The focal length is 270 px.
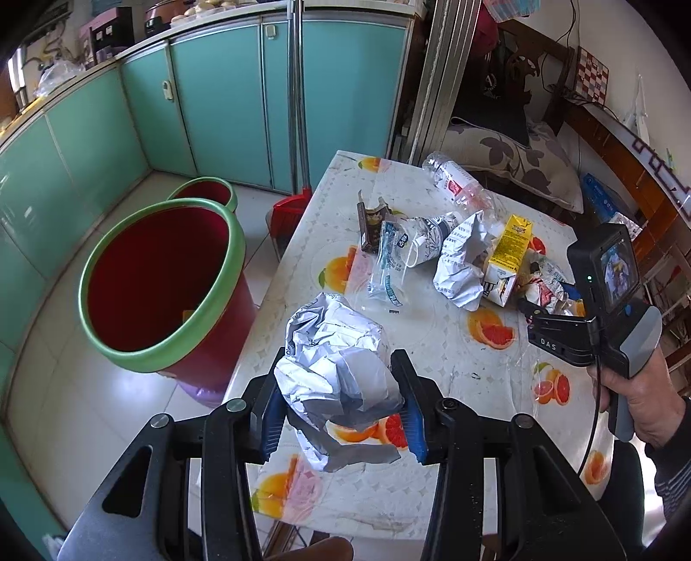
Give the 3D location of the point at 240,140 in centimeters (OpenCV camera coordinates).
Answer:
(-37.2, -53.8, 84.0)

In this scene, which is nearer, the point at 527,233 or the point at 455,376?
the point at 455,376

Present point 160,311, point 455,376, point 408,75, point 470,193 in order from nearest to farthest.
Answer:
point 455,376, point 470,193, point 160,311, point 408,75

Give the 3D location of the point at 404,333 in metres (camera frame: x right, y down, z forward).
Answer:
(0.068, 0.052, 0.268)

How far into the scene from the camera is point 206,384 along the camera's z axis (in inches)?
14.72

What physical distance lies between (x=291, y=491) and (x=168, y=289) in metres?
0.39

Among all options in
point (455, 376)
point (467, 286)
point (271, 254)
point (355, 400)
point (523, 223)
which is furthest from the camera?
point (271, 254)

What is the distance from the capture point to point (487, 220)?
0.34 metres

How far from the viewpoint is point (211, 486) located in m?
0.04

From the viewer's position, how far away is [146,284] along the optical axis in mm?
357

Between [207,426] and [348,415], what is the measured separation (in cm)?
5.0

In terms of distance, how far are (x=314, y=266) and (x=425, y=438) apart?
25.6 cm

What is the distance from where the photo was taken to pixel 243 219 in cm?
95.1

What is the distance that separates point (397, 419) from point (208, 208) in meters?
0.34

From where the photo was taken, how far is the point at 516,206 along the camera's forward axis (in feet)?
1.37

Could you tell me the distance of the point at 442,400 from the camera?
0.252 feet

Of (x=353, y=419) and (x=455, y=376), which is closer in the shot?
(x=353, y=419)

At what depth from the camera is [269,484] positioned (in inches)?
6.93

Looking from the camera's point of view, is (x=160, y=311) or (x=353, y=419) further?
(x=160, y=311)

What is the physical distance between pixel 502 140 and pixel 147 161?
1.64m

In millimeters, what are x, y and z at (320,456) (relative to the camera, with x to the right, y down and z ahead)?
(-8, 74, 96)

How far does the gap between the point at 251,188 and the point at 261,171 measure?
12.9cm

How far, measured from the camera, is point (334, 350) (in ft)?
0.31
